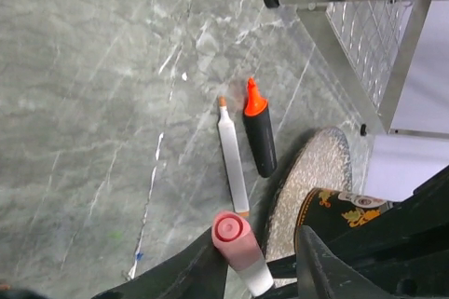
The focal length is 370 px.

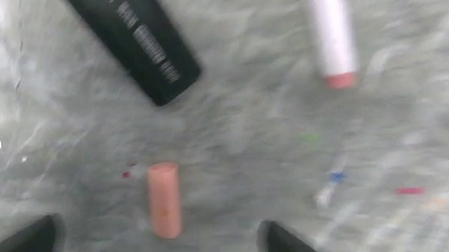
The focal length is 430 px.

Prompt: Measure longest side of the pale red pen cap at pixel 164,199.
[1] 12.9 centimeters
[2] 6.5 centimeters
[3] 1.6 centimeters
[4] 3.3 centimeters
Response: [4]

